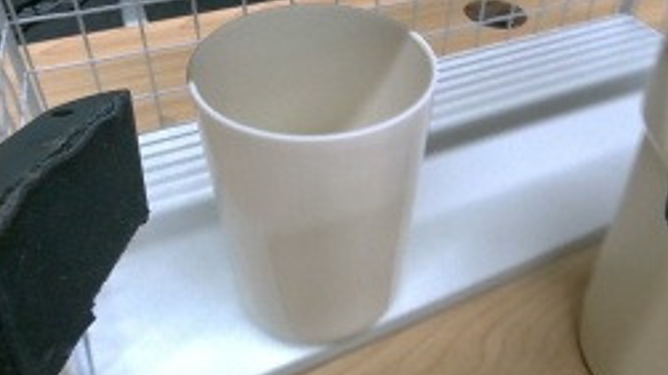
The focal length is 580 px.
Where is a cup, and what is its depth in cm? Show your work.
Location: (312, 75)
Edge pixels: (312, 6), (312, 341)
Apparent span = 341 - 6 = 335 px
True span ~ 11.8 cm
Distance from the camera = focal length * true span / apparent span = 580 * 11.8 / 335 = 20.4 cm
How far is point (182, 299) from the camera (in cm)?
22.6
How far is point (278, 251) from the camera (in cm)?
17.3
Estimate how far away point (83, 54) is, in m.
0.386
